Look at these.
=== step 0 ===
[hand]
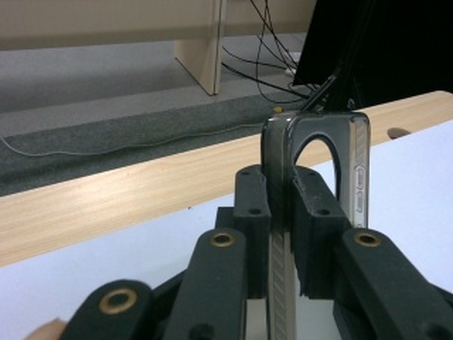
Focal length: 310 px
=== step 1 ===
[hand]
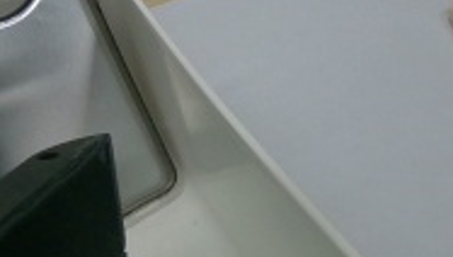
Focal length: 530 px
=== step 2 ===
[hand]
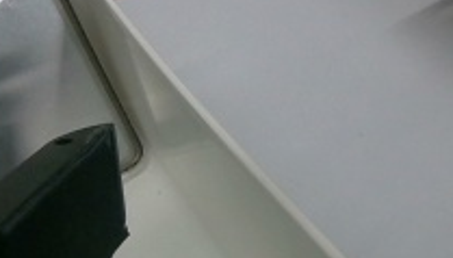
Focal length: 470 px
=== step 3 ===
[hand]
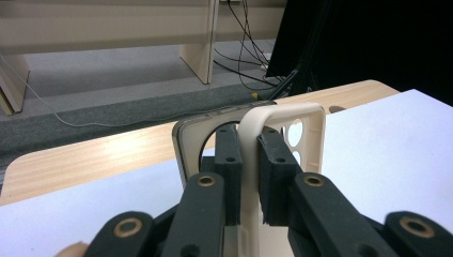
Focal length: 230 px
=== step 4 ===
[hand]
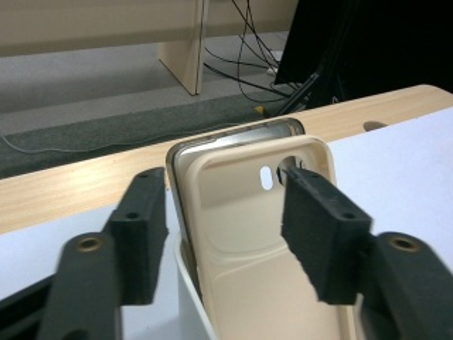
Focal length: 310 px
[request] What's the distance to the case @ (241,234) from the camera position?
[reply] It's 0.16 m away.
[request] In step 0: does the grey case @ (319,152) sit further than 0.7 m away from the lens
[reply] No
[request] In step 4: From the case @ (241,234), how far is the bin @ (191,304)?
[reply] Estimated: 0.04 m.
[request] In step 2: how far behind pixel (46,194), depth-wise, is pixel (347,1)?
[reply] 0.31 m.
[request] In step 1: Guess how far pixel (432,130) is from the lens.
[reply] About 0.29 m.
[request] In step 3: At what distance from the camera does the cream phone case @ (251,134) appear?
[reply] Around 0.10 m.
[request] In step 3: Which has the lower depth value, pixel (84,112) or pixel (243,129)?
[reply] Should be pixel (243,129).
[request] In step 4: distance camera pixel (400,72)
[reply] The depth is 1.21 m.
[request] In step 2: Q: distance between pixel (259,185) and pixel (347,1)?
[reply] It comes to 0.29 m.
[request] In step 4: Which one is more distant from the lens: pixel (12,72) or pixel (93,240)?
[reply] Pixel (12,72) is the more distant one.
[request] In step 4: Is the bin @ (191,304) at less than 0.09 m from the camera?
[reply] No
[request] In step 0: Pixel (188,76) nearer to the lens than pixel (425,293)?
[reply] No
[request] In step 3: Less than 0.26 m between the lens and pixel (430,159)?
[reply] No
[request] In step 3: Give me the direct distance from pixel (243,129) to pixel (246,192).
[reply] The distance is about 0.03 m.
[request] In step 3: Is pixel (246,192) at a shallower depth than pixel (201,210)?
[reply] No
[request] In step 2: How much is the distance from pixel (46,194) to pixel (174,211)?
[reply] approx 0.17 m
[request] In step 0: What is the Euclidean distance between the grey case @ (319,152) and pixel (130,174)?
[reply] Approximately 0.23 m.
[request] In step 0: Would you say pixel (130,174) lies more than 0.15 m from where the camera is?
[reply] Yes
